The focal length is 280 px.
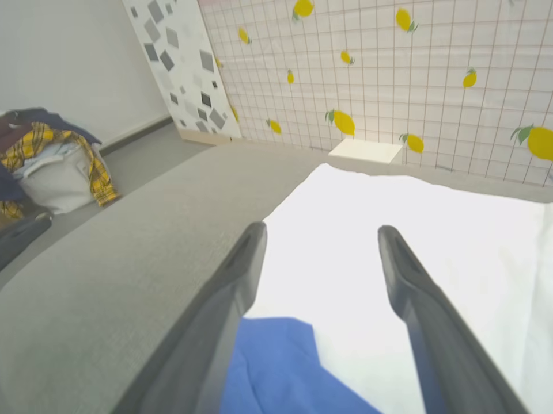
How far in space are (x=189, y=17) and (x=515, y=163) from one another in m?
1.25

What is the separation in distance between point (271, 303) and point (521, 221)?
27.2cm

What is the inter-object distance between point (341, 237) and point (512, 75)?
2.196 ft

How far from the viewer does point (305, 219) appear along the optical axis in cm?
35.2

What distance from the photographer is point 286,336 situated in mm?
222

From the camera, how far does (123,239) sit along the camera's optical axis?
17.00 inches

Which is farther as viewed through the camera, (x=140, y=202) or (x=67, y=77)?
(x=67, y=77)

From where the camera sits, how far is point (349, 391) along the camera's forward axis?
191 mm

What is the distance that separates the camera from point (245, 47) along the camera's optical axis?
106.8cm

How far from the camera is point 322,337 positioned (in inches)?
9.12

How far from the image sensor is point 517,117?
0.64m

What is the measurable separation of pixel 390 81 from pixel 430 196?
60.9 cm

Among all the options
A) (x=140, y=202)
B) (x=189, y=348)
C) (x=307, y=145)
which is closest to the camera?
(x=189, y=348)

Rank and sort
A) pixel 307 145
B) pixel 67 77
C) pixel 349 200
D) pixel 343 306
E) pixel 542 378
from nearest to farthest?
pixel 542 378 → pixel 343 306 → pixel 349 200 → pixel 307 145 → pixel 67 77

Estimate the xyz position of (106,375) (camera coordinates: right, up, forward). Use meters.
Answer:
(-0.155, -0.155, 0.276)

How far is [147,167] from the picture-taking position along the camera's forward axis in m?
1.57

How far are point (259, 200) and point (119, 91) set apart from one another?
1846 millimetres

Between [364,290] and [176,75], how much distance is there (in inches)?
57.71

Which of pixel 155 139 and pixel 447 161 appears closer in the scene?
pixel 447 161

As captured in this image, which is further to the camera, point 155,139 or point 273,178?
point 155,139

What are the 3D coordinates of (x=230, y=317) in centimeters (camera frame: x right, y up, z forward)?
(-1.2, -2.8, 7.5)

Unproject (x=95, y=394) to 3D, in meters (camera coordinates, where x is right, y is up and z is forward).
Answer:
(-0.160, -0.168, 0.267)

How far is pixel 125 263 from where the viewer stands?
1.273 feet
